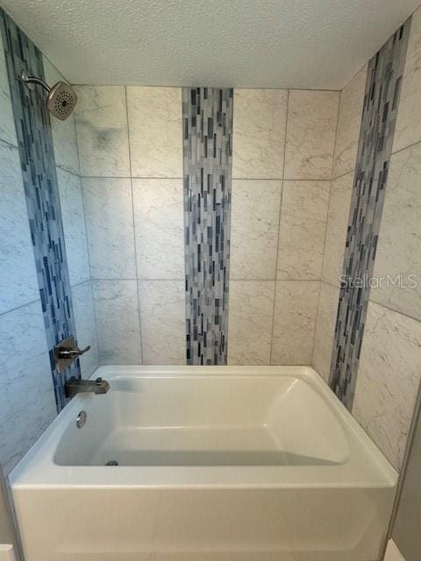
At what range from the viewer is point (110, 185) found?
1.20m

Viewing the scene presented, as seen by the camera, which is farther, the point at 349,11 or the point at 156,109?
the point at 156,109

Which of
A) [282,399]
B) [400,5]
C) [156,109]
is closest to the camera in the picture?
[400,5]

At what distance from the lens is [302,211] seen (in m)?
1.25

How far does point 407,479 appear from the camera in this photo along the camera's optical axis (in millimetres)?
738

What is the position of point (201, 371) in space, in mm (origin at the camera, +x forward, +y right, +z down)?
(1396, -56, 550)

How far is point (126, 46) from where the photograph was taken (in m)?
0.87

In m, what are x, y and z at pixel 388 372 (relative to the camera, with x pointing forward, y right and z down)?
(0.81, 0.63, 0.33)

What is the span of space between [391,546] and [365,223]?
3.84 ft

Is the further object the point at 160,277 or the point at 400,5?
the point at 160,277

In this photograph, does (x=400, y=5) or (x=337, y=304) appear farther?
(x=337, y=304)

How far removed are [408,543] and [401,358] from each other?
59cm

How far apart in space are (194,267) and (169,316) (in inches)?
12.9

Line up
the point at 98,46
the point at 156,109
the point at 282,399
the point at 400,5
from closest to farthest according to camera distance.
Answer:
the point at 400,5 < the point at 98,46 < the point at 156,109 < the point at 282,399

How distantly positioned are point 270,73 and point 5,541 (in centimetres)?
204

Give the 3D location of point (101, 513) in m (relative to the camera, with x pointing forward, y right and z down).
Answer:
(0.77, -0.36, 0.77)

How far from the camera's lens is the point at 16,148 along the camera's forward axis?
80 centimetres

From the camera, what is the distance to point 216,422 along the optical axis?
1410 mm

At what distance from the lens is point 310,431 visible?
1.14 m

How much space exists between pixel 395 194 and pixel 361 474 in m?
0.98

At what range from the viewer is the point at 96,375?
1338 mm

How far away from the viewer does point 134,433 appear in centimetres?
136

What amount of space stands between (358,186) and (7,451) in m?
1.65
